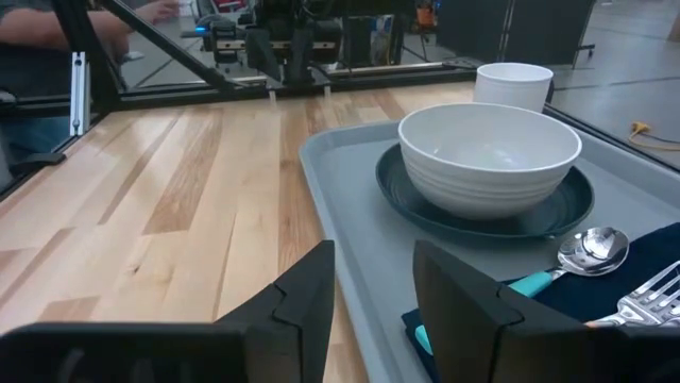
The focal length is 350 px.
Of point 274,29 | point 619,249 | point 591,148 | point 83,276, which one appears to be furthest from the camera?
point 274,29

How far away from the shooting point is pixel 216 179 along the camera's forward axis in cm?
42.1

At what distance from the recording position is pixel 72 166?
0.46 meters

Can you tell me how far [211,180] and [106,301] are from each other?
0.18 metres

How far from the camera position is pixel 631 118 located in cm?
274.3

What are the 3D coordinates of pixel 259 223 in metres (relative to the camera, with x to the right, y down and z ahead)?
(-0.082, 0.030, 0.342)

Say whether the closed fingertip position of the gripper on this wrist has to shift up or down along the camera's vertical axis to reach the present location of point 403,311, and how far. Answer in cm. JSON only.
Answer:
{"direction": "down", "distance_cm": 6.4}

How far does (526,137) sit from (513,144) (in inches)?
0.57

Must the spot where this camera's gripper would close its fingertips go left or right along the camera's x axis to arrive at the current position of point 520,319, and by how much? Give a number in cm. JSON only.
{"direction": "right", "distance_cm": 2.1}

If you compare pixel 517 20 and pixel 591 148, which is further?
pixel 517 20

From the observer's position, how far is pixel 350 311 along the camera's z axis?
0.23 m

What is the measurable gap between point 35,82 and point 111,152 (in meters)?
0.37

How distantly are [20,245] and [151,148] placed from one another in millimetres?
215

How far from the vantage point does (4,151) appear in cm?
49.4

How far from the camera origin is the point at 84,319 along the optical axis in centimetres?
25.0

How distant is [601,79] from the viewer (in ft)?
10.62

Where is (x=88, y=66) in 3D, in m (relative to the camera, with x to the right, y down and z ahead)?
(-0.443, -0.221, 0.598)

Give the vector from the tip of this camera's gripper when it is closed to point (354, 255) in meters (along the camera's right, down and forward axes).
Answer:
(-0.001, 0.034, 0.183)

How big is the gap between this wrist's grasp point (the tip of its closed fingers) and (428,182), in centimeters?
19.6

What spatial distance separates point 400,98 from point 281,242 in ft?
1.44

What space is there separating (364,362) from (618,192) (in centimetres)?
33.1

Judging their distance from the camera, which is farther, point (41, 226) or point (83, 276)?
point (41, 226)

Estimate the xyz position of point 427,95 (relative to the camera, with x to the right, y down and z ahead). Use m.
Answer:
(0.164, -0.189, 0.670)

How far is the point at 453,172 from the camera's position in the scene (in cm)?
26.8

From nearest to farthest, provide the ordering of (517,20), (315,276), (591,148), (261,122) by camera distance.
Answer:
1. (315,276)
2. (591,148)
3. (261,122)
4. (517,20)

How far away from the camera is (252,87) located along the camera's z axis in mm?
682

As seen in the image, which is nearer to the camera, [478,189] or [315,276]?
[315,276]
